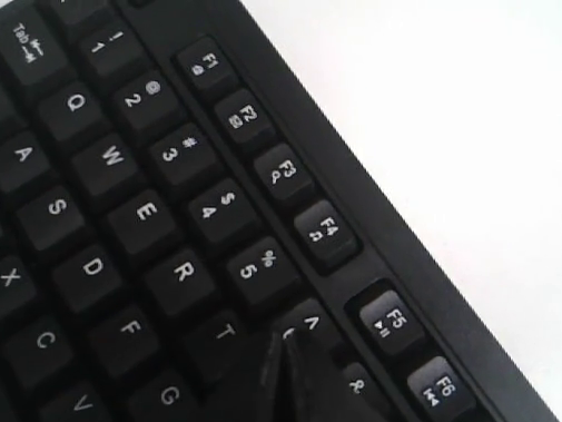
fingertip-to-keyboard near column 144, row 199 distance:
6.2 cm
